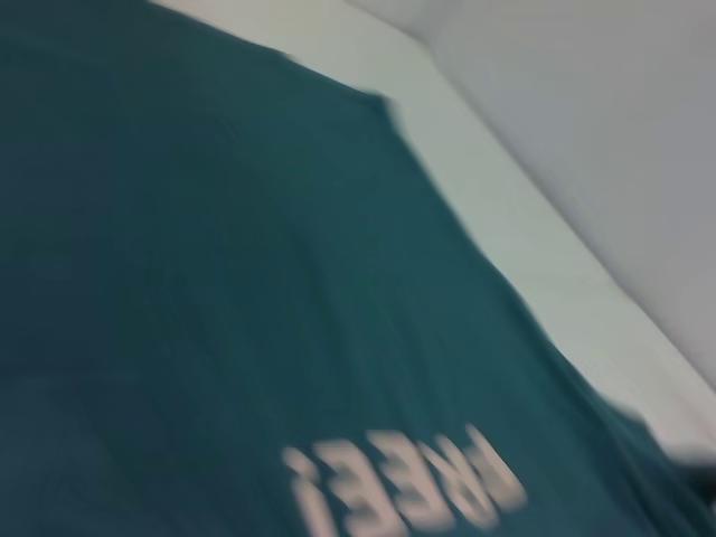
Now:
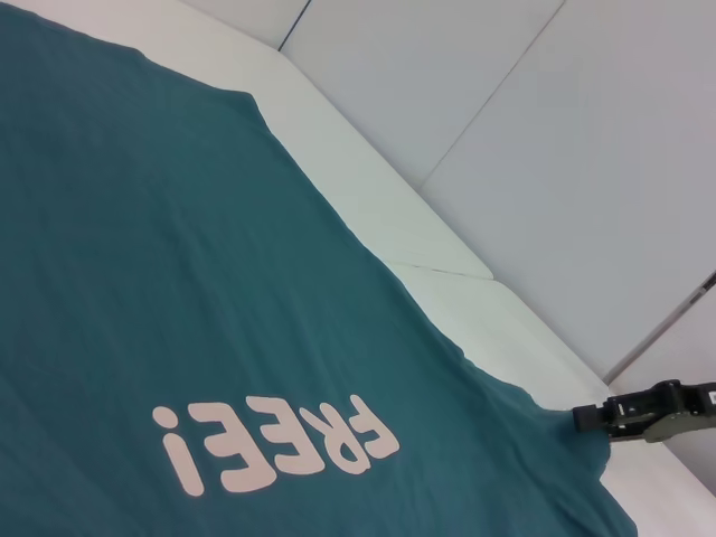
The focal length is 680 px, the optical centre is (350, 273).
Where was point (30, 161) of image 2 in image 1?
[177, 181]
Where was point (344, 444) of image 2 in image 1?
[464, 485]
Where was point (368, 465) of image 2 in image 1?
[488, 512]
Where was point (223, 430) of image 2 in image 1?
[349, 472]
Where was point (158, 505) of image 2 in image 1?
out of view
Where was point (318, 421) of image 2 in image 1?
[439, 459]
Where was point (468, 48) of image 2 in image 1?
[610, 41]
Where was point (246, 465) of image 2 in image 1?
[372, 511]
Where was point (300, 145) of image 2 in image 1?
[424, 144]
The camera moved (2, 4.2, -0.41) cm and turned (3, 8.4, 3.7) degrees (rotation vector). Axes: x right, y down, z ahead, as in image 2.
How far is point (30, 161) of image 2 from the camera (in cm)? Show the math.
Match in image 1: (177, 181)
Lens distortion: small
Corrected for the turn = (177, 181) rotated by (-3, -8.4, -3.7) degrees = (62, 228)
Parallax in y = 228 - 161 = 67 px
Pixels from centre = 228 - 273 = -45 px
Depth = (focal length · move down - pixels from centre · move ahead) / parallax = (680 · 4.2 - (-45) · (-0.41)) / 67 = (2856 - 18.45) / 67 = 2837.55 / 67 = 42.4 cm
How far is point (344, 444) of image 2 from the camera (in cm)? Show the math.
Match in image 1: (464, 485)
Lens distortion: small
Corrected for the turn = (464, 485) rotated by (-3, -8.4, -3.7) degrees = (379, 517)
Parallax in y = 517 - 444 = 73 px
Pixels from centre = 517 - 273 = 244 px
Depth = (focal length · move down - pixels from centre · move ahead) / parallax = (680 · 4.2 - 244 · (-0.41)) / 73 = (2856 - (-100.04)) / 73 = 2956.04 / 73 = 40.5 cm
